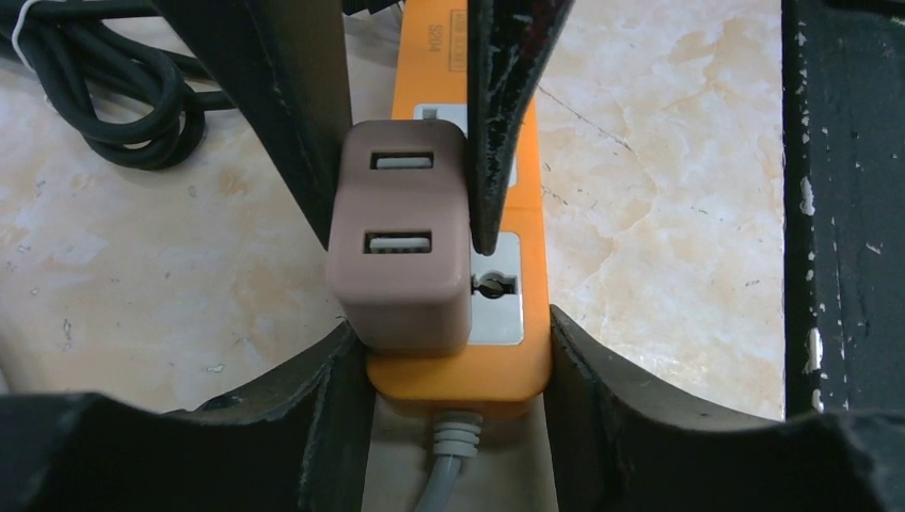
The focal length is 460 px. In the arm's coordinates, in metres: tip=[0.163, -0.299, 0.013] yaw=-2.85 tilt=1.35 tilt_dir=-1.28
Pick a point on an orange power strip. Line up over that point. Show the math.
Orange power strip: at (485, 381)
Where the gripper would land: (460, 315)
Offset right in the picture ≈ 0.007 m
Offset up in the picture ≈ -0.027 m
Picture right, in the arm's axes = (cos(yaw), sin(yaw)) = (cos(-2.85), sin(-2.85)) = (-0.958, -0.287)
Picture up, in the arm's axes = (-sin(yaw), cos(yaw)) = (0.287, -0.958)
Move = offset right × picture right + offset up × picture up = 0.007 × (-0.958, -0.287) + (-0.027) × (0.287, -0.958) = (-0.014, 0.024) m
New position = tip + move = (0.163, -0.299) + (-0.014, 0.024) = (0.149, -0.275) m
Length of the move = √((-0.014)² + 0.024²) = 0.028 m
Already lined up (within 0.02 m)? 0.028 ≥ 0.02, so no
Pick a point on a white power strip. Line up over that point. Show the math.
White power strip: at (497, 314)
Where the gripper would land: (460, 315)
Offset right in the picture ≈ 0.011 m
Offset up in the picture ≈ -0.009 m
Picture right, in the arm's axes = (cos(yaw), sin(yaw)) = (cos(-2.85), sin(-2.85)) = (-0.958, -0.287)
Picture up, in the arm's axes = (-sin(yaw), cos(yaw)) = (0.287, -0.958)
Move = offset right × picture right + offset up × picture up = 0.011 × (-0.958, -0.287) + (-0.009) × (0.287, -0.958) = (-0.013, 0.005) m
New position = tip + move = (0.163, -0.299) + (-0.013, 0.005) = (0.150, -0.294) m
Length of the move = √((-0.013)² + 0.005²) = 0.014 m
Already lined up (within 0.02 m)? 0.014 < 0.02, so yes
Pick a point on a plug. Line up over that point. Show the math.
Plug: at (400, 239)
Where the gripper would land: (460, 315)
Offset right in the picture ≈ -0.009 m
Offset up in the picture ≈ -0.011 m, after correcting for the viewing angle (in raw pixels, the point is above the landing spot)
Picture right, in the arm's axes = (cos(yaw), sin(yaw)) = (cos(-2.85), sin(-2.85)) = (-0.958, -0.287)
Picture up, in the arm's axes = (-sin(yaw), cos(yaw)) = (0.287, -0.958)
Move = offset right × picture right + offset up × picture up = -0.009 × (-0.958, -0.287) + (-0.011) × (0.287, -0.958) = (0.005, 0.013) m
New position = tip + move = (0.163, -0.299) + (0.005, 0.013) = (0.168, -0.286) m
Length of the move = √(0.005² + 0.013²) = 0.014 m
Already lined up (within 0.02 m)? 0.014 < 0.02, so yes
